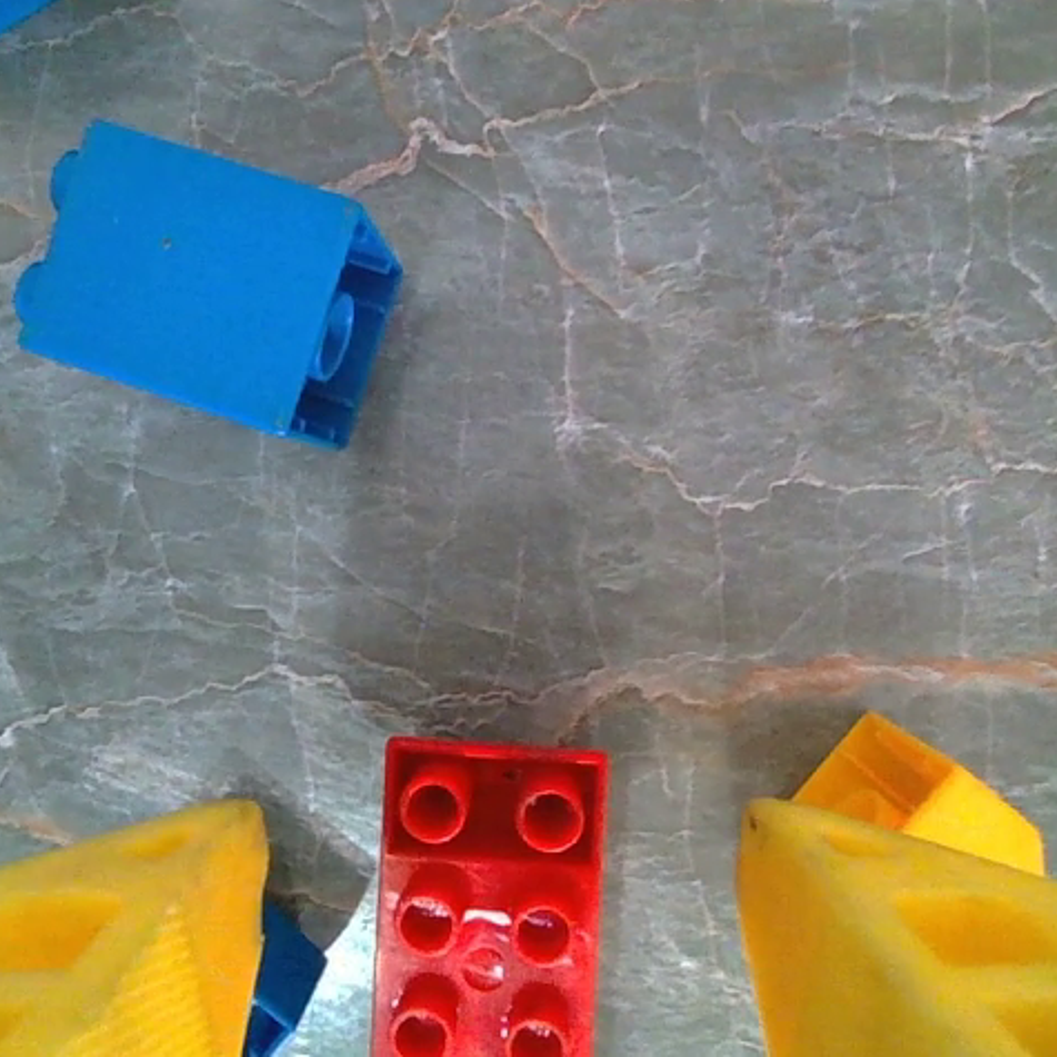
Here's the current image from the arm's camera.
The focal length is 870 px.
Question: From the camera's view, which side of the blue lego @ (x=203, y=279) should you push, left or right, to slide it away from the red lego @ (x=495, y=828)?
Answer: right

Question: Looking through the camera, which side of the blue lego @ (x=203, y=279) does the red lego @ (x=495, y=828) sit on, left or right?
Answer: right

